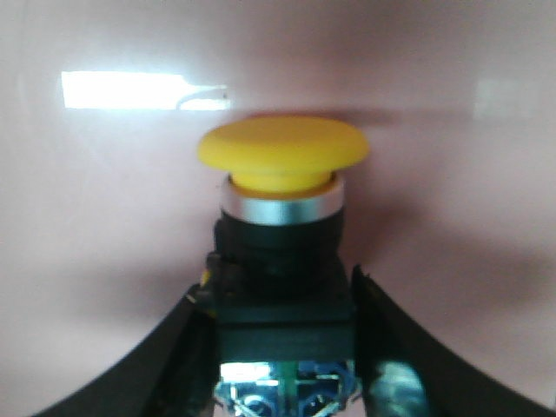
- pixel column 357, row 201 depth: 13cm
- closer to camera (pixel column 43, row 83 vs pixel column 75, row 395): pixel column 75, row 395
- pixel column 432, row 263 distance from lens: 14cm
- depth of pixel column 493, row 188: 13cm
